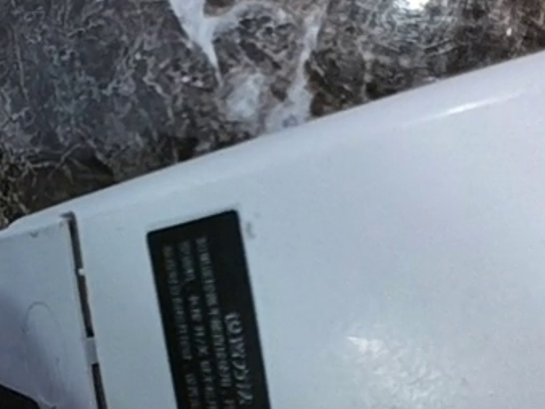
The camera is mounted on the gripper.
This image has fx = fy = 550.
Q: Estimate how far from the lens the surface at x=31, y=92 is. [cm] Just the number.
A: 12.5
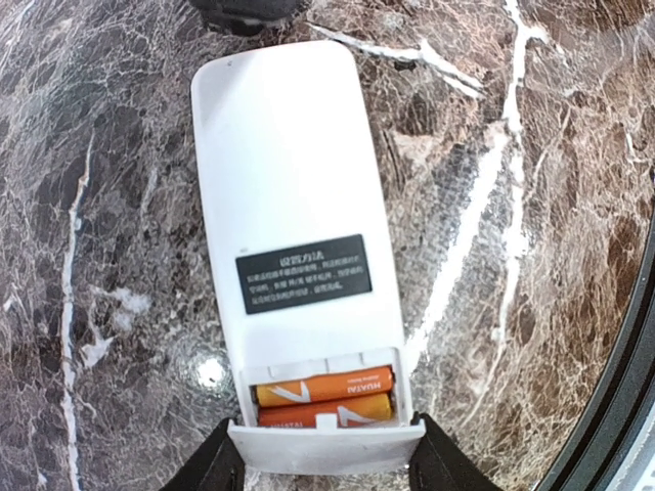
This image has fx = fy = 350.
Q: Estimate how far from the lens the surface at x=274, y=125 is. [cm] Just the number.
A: 10.0
